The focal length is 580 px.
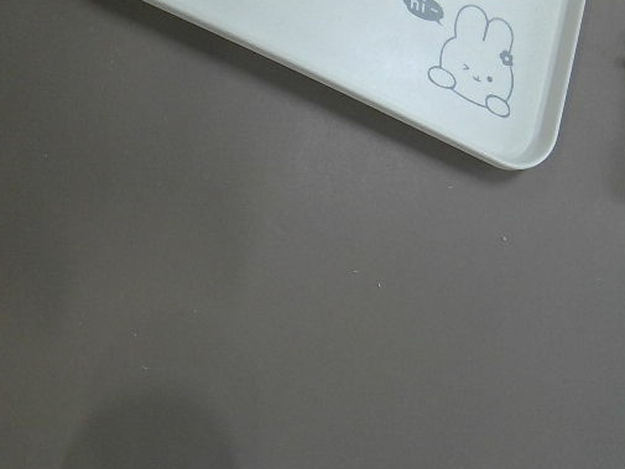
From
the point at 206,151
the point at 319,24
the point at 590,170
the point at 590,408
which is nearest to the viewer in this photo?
the point at 206,151

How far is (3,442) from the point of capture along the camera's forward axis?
24.3 cm

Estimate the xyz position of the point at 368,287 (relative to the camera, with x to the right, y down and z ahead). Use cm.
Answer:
(3.0, 2.9, 31.3)

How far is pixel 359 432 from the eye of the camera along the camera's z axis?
0.30 m

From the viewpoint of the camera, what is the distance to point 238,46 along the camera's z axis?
0.31m

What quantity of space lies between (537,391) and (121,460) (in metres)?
0.24

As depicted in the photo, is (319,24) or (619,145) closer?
(319,24)

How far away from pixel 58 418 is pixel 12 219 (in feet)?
0.30

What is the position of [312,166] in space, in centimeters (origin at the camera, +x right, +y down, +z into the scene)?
(0.0, -3.7, 31.2)

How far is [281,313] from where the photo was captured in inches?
11.57

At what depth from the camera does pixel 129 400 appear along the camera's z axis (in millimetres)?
263

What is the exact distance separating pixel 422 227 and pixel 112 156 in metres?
0.17

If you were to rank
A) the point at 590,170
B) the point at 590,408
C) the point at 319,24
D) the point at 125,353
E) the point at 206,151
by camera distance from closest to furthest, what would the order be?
the point at 125,353
the point at 206,151
the point at 319,24
the point at 590,408
the point at 590,170

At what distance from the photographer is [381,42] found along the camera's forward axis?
0.34m

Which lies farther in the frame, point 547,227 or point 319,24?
point 547,227

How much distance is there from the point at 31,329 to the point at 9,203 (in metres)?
0.06

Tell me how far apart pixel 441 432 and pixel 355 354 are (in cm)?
6.7

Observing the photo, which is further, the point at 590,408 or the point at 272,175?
the point at 590,408

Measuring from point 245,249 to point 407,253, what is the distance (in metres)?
0.09

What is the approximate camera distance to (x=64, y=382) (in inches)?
10.02

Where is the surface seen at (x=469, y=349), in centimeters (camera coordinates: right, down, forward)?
(9.0, 6.6, 32.9)

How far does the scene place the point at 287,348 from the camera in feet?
0.96

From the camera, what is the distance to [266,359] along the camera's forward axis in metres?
0.29
